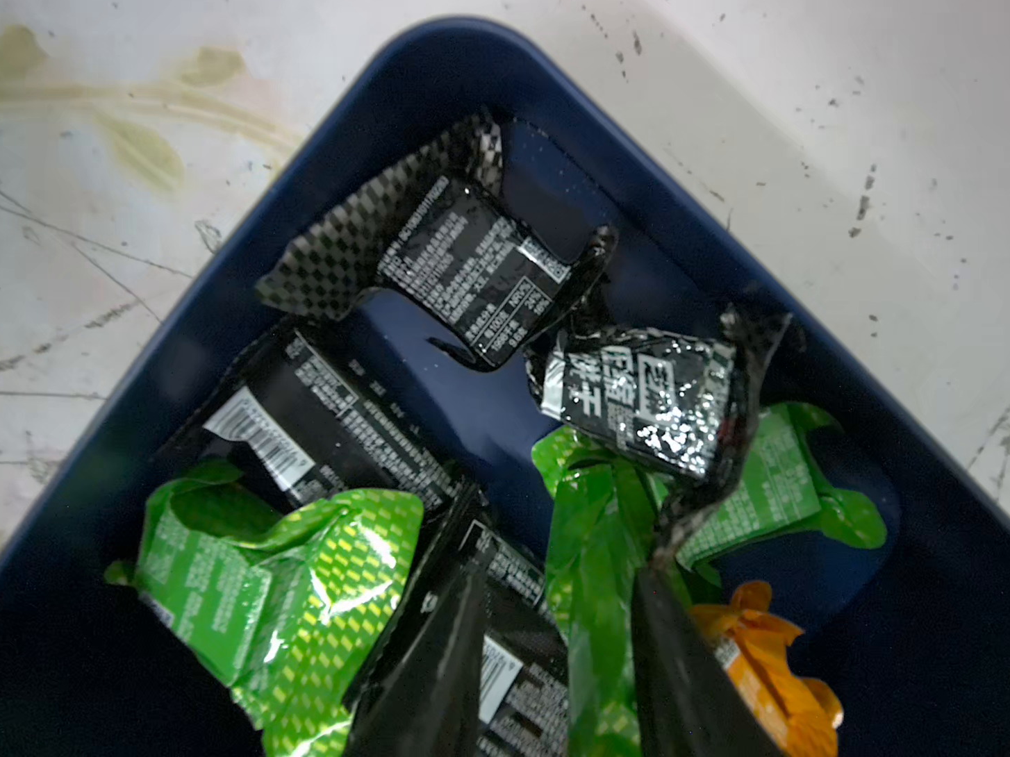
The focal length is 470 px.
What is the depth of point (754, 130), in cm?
13.8
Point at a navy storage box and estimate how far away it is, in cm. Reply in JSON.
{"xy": [955, 642], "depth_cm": 12.0}
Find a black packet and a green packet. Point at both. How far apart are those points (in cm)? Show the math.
Black packet: pixel (524, 657), depth ~ 12.2 cm
Green packet: pixel (274, 590), depth ~ 11.9 cm
Offset across the image ~ 6.6 cm
Depth offset = 12.2 - 11.9 = 0.3 cm
Total distance = sqrt(offset across the image**2 + depth offset**2) = sqrt(6.6**2 + 0.3**2) = 6.6 cm
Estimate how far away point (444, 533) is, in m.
0.129
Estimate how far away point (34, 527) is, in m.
0.088
